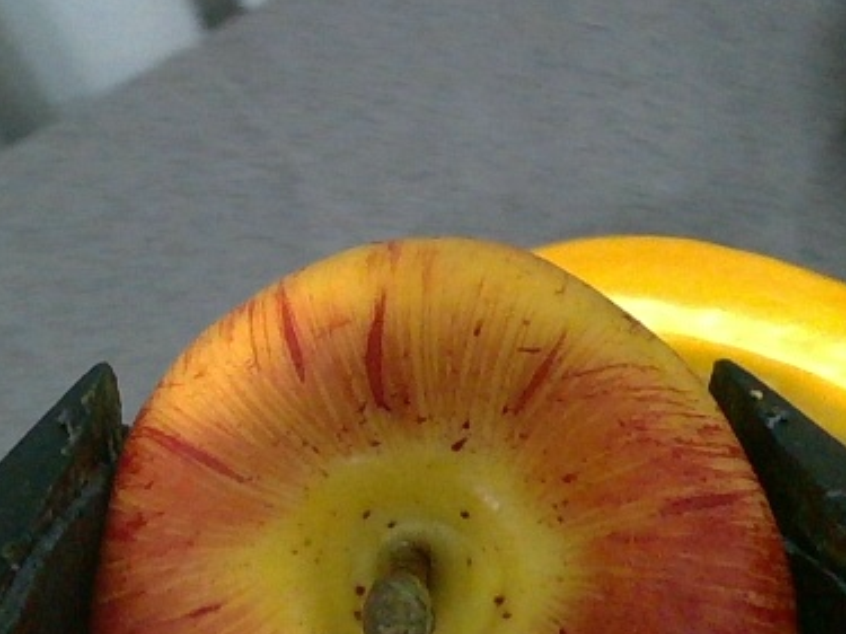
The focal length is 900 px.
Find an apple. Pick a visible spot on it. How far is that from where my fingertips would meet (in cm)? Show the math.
Where the fingertips would meet: pixel (394, 379), depth ≈ 10.2 cm
Apple: pixel (429, 486), depth ≈ 7.9 cm
Forward = object depth - fingertip depth = 7.9 - 10.2 = -2.3 cm
Right of the fingertips ≈ 0.1 cm
Down from the fingertips ≈ 0.5 cm
Distance = √(forward² + right² + down²) = √((-2.3)² + 0.1² + 0.5²) = 2.4 cm
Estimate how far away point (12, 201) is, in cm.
35.8
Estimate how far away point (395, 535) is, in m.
0.079
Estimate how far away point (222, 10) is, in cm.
41.4
